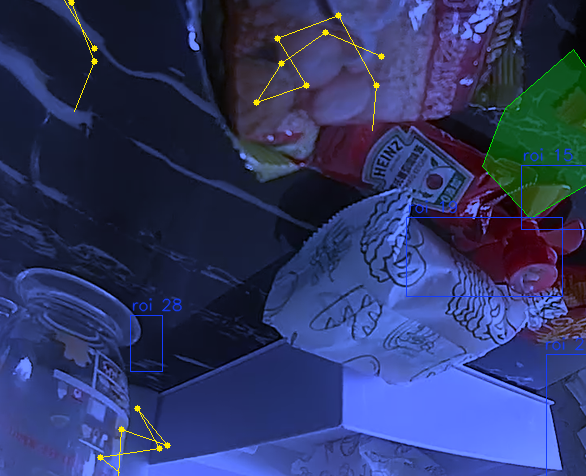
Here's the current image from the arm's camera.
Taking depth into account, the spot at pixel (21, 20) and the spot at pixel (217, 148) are 8.2 centimeters apart.
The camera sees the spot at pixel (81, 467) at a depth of 19.3 centimeters.
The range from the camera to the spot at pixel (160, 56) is 14.1 centimeters.
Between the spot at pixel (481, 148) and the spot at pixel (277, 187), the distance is 7.3 centimeters.
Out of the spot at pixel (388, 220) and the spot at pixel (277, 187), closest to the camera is the spot at pixel (388, 220).
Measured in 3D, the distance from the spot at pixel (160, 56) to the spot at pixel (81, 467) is 17.5 centimeters.
